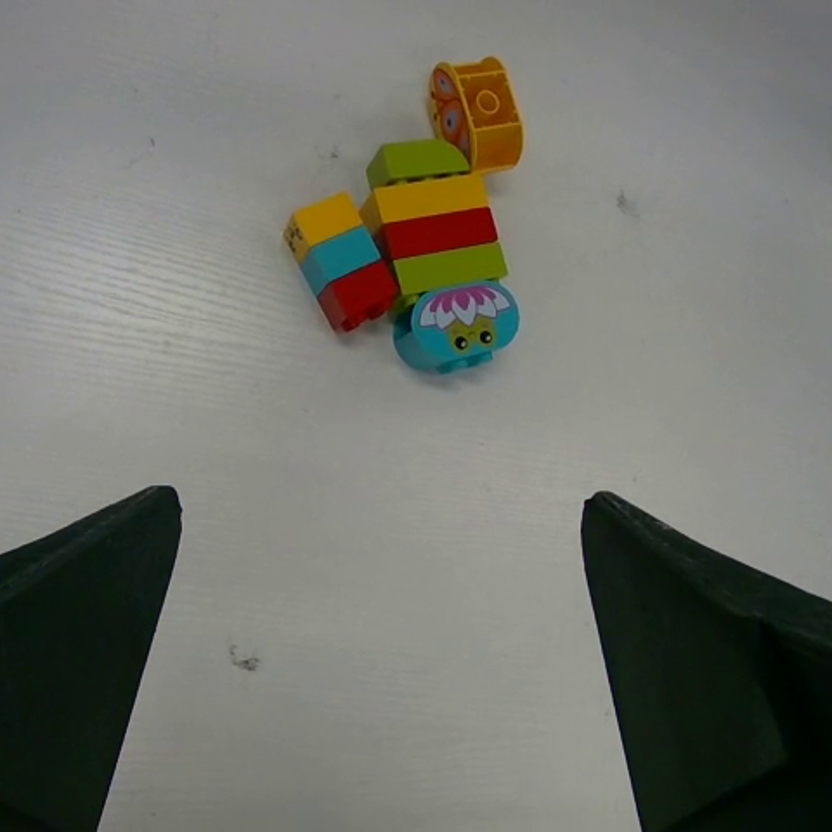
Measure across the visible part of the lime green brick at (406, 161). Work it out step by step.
True size ≈ 4.9 cm
Edge pixels: (369, 168), (459, 152)
Apparent size = √((459 - 369)² + (168 - 152)²) = 91 px
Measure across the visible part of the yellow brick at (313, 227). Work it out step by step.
True size ≈ 3.9 cm
Edge pixels: (288, 243), (353, 203)
Apparent size = √((353 - 288)² + (243 - 203)²) = 76 px
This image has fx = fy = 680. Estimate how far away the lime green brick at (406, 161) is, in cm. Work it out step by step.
Distance = focal length × true size / apparent size = 680 × 4.9 / 91 = 36.6 cm
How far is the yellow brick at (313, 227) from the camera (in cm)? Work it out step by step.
Distance = focal length × true size / apparent size = 680 × 3.9 / 76 = 34.9 cm
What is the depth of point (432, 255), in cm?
34.5
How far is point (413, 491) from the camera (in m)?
0.367
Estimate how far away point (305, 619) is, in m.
0.341
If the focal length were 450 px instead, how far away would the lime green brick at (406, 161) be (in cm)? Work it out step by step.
Distance = focal length × true size / apparent size = 450 × 4.9 / 91 = 24.2 cm
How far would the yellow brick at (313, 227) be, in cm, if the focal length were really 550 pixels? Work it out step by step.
Distance = focal length × true size / apparent size = 550 × 3.9 / 76 = 28.2 cm
